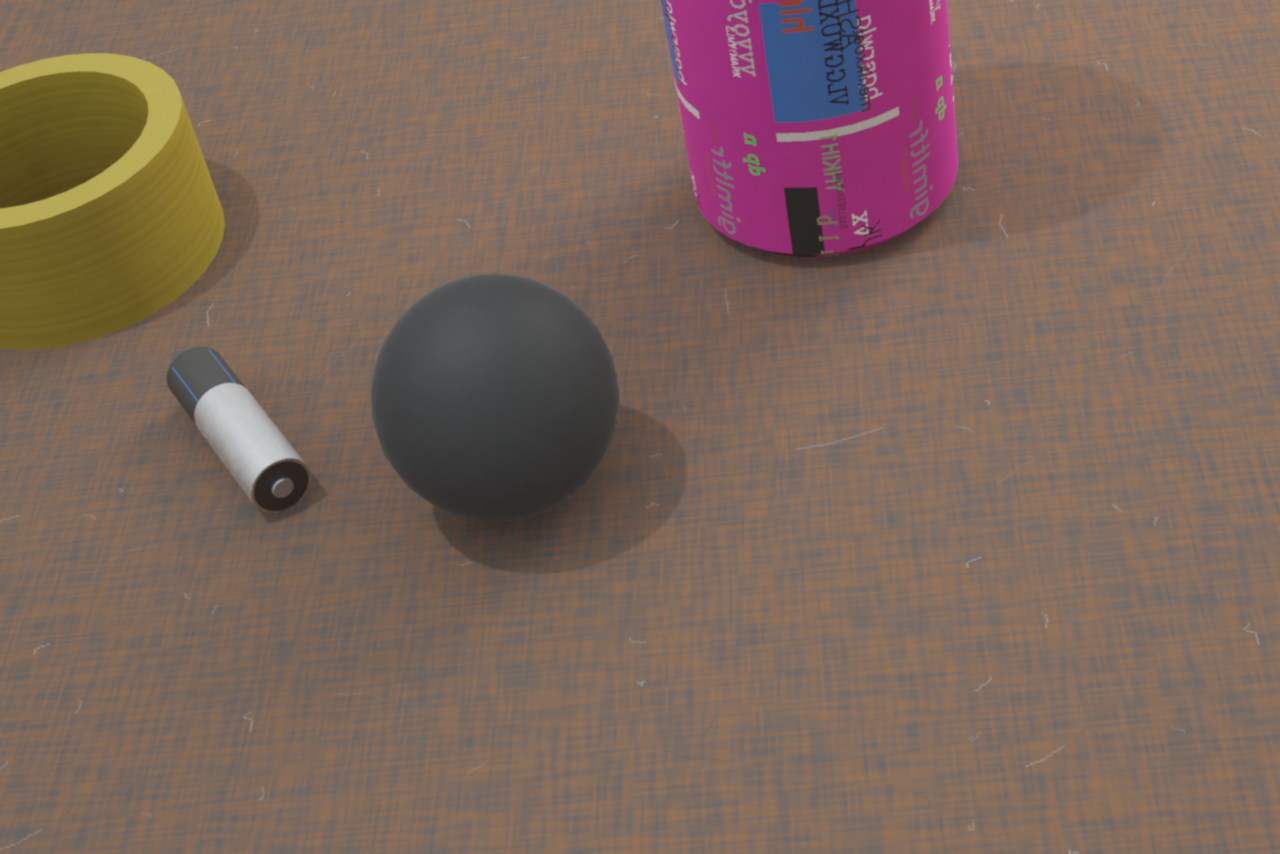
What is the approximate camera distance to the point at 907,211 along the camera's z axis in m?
0.626

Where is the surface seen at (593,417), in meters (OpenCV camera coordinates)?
(-0.012, -0.002, 0.541)

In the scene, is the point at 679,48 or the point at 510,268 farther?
the point at 510,268

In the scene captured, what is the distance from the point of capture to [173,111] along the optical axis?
0.666m

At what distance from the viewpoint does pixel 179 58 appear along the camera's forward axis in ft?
2.580

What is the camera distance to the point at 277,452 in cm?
58.1

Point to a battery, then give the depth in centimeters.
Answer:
(238, 430), 59.1 centimeters

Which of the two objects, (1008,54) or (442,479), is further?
(1008,54)

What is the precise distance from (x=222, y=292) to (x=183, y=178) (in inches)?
1.51

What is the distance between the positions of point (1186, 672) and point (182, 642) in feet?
0.855

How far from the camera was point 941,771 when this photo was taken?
0.487 metres

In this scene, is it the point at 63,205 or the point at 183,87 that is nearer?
the point at 63,205

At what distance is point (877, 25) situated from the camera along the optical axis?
0.580m

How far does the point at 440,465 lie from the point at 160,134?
18.9 centimetres

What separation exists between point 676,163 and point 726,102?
8.5 cm

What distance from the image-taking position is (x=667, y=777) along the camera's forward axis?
0.498m

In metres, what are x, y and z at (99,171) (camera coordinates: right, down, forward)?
(-0.188, -0.089, 0.723)

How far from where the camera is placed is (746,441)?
0.581 meters
